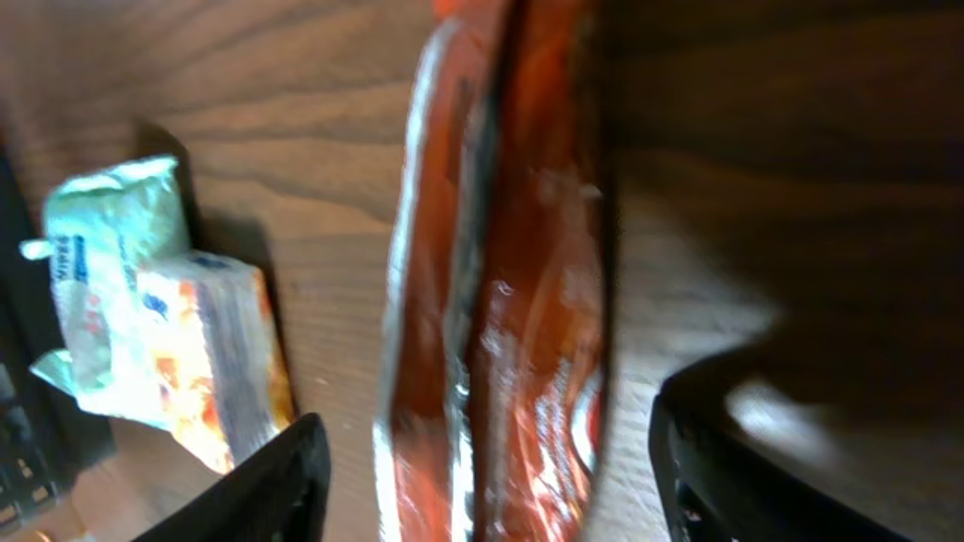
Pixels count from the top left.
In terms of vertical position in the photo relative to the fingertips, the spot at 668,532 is further down.
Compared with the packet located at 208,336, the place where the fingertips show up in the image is lower.
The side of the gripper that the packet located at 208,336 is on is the left.
